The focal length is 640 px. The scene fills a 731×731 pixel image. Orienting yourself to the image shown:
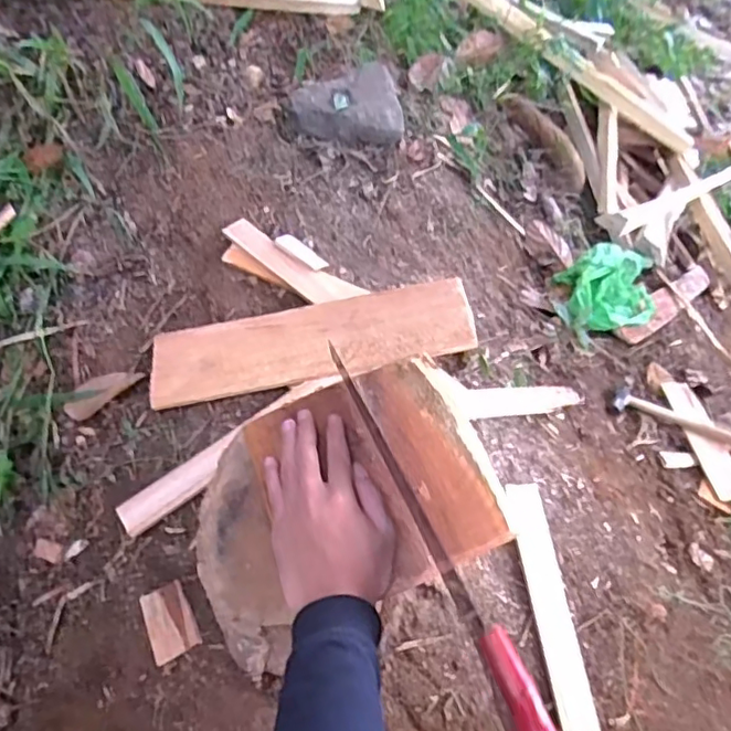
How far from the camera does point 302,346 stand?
77.3 centimetres

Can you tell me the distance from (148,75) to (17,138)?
20.8 centimetres

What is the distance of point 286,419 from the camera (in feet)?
1.861

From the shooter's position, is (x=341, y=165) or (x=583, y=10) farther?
(x=583, y=10)

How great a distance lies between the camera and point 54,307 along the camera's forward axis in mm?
860

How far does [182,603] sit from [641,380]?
2.426 feet

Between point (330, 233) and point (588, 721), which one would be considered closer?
point (588, 721)

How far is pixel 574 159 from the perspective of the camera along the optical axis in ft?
3.809

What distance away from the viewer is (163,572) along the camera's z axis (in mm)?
686

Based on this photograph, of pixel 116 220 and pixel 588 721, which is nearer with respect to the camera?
pixel 588 721

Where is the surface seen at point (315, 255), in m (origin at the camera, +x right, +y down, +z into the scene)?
(-0.068, -0.149, 0.866)

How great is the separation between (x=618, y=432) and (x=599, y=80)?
75.8cm

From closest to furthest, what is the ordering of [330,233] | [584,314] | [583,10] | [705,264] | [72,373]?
[72,373], [330,233], [584,314], [705,264], [583,10]

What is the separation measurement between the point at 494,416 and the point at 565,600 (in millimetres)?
226

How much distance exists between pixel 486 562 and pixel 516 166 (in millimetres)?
739

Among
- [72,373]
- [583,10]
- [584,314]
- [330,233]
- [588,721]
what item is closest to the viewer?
[588,721]

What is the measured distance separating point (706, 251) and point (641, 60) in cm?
79.0

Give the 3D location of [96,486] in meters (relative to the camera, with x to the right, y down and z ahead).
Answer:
(-0.321, 0.145, 0.762)

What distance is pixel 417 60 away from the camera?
1.077m

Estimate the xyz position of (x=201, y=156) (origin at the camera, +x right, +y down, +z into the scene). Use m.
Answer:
(-0.236, -0.301, 0.916)

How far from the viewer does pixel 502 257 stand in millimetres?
1030

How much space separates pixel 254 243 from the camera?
0.864 metres

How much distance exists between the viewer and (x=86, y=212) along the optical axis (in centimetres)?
89.0
